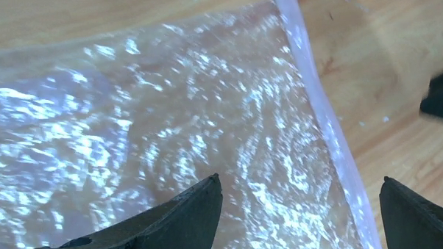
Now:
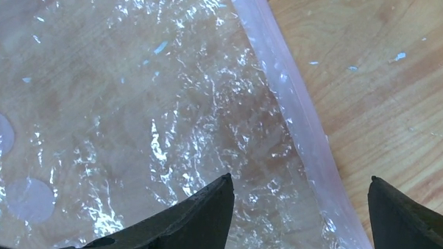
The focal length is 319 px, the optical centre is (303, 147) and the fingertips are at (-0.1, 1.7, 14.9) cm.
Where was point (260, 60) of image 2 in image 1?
[316, 113]
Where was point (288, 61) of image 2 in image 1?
[331, 114]
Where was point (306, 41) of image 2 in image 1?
[336, 105]
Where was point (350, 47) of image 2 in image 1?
[360, 111]
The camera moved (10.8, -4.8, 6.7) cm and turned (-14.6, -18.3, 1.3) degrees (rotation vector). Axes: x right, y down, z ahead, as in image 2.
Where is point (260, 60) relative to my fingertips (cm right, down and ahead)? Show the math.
Same point in image 1: (316, 113)
Lens distortion: small
Corrected for the turn = (316, 113) rotated by (14.6, 18.3, -1.3) degrees = (426, 19)
Disparity in x = 426 - 260 = 166 px
Pixels from centre = 426 - 303 = 123 px
Depth = (focal length * move right - pixels from centre * move ahead) / disparity = (319 * 10.8 - 123 * 6.7) / 166 = (3445.2 - 824.1) / 166 = 2621.1 / 166 = 15.8 cm
Right of the camera = (x - centre x) * depth / focal length = (260 - 303) * 15.8 / 319 = -2.1 cm
Down from the camera = (y - centre y) * depth / focal length = (60 - 147) * 15.8 / 319 = -4.3 cm
From the fingertips = (right, down, depth) - fingertips = (-2.1, -4.3, 15.8) - (-0.1, 1.7, 14.9) = (-2.0, -6.0, 0.9) cm
Between the fingers? no
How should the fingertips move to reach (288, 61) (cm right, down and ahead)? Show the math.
Same point in image 1: (331, 114)
Lens distortion: small
Corrected for the turn = (331, 114) rotated by (14.6, 18.3, -1.3) degrees = (445, 18)
Disparity in x = 445 - 288 = 157 px
Pixels from centre = 445 - 303 = 142 px
Depth = (focal length * move right - pixels from centre * move ahead) / disparity = (319 * 10.8 - 142 * 6.7) / 157 = (3445.2 - 951.4) / 157 = 2493.8 / 157 = 15.9 cm
Right of the camera = (x - centre x) * depth / focal length = (288 - 303) * 15.9 / 319 = -0.7 cm
Down from the camera = (y - centre y) * depth / focal length = (61 - 147) * 15.9 / 319 = -4.3 cm
From the fingertips = (right, down, depth) - fingertips = (-0.7, -4.3, 15.9) - (-0.1, 1.7, 14.9) = (-0.6, -6.0, 1.0) cm
Between the fingers? no
